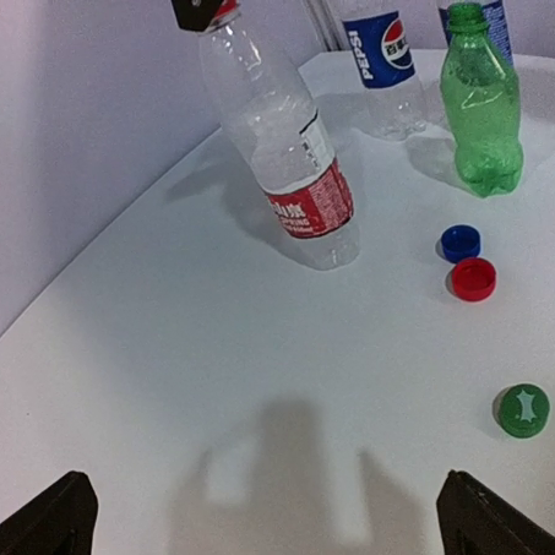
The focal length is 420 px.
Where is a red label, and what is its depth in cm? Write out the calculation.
Location: (313, 211)
Edges: (279, 221), (348, 188)
Apparent size = √((348 − 279)² + (221 − 188)²) = 76 px
Real size ≈ 5.6 cm
Depth = focal length × real size ÷ apparent size = 420 × 5.6 ÷ 76 = 30.9 cm
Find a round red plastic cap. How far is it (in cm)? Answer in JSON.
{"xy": [473, 275], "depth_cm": 26.5}
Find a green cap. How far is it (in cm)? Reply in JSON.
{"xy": [526, 407], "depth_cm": 19.1}
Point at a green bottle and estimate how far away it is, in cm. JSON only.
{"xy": [479, 85], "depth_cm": 24.3}
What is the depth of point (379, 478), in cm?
21.6
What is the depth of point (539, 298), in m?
0.238
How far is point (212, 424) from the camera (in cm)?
28.8
